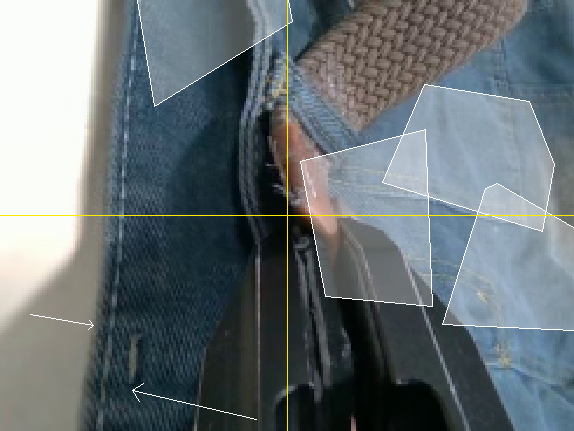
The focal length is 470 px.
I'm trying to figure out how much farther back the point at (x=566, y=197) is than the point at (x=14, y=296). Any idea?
0.214 m.
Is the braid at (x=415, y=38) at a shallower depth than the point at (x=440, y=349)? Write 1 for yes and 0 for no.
0
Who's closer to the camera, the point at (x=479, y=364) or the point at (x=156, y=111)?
The point at (x=479, y=364).
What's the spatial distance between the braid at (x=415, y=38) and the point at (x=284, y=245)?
0.087 m.
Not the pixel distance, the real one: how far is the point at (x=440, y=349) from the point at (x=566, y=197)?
0.280 m.
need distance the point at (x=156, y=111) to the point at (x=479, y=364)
0.078 m.
